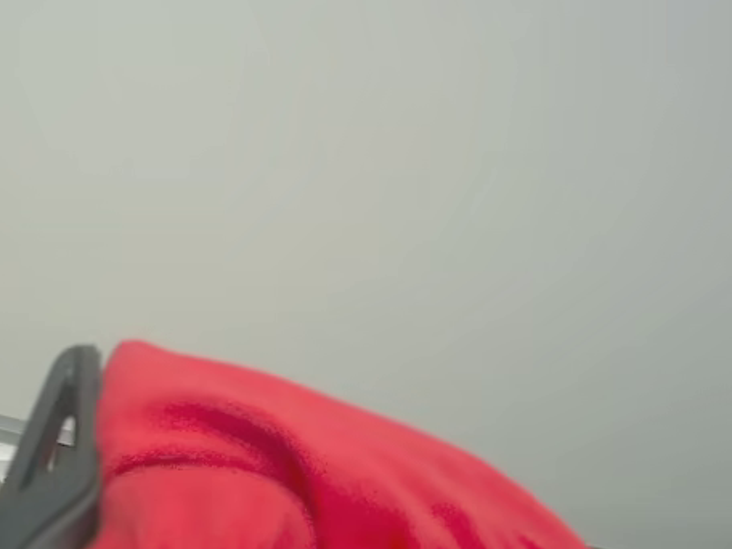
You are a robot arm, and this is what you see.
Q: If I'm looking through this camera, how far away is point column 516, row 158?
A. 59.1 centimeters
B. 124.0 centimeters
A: A. 59.1 centimeters
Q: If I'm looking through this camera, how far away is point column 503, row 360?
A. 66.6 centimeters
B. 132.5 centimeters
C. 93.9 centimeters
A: A. 66.6 centimeters
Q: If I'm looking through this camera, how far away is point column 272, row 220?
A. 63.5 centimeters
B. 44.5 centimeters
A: A. 63.5 centimeters
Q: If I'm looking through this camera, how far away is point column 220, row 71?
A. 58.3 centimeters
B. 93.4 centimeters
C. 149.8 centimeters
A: A. 58.3 centimeters
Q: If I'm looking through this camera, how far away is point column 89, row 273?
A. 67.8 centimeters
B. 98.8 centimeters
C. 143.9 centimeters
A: A. 67.8 centimeters
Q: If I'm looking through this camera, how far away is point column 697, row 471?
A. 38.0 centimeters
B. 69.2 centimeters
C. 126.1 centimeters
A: B. 69.2 centimeters
